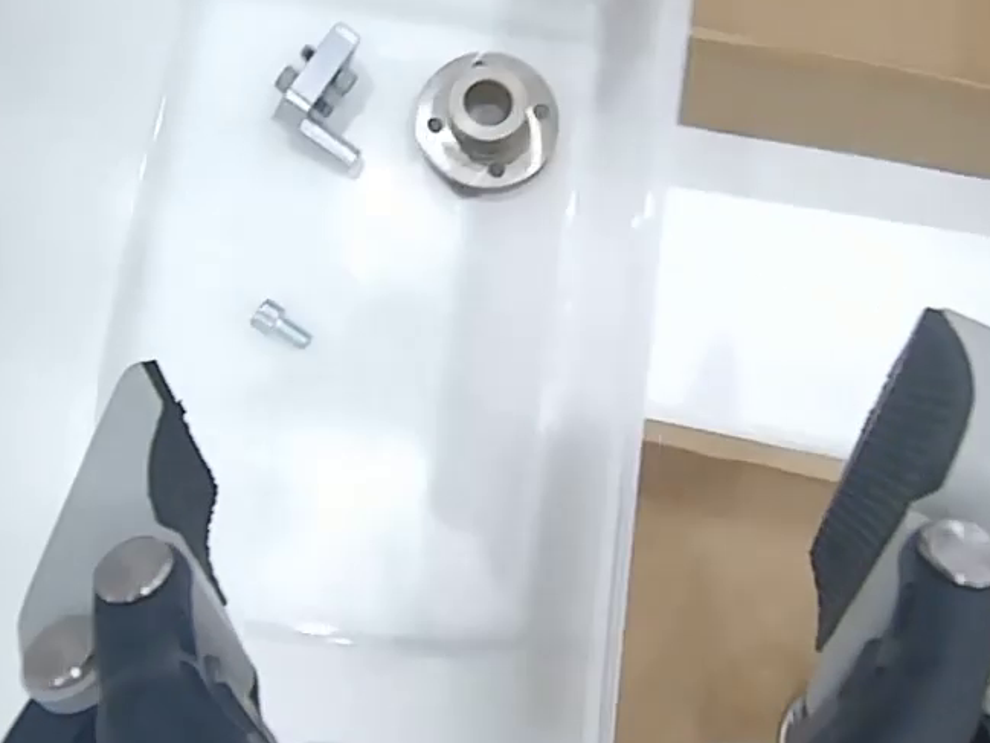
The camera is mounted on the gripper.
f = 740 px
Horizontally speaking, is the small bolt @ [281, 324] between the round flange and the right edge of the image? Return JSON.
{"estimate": "no"}
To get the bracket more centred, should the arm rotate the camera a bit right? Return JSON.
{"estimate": "no"}
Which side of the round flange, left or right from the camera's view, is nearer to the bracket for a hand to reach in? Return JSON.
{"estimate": "left"}
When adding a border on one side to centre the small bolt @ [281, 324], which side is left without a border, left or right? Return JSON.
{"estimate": "right"}
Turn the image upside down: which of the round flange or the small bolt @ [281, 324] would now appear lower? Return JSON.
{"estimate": "the round flange"}
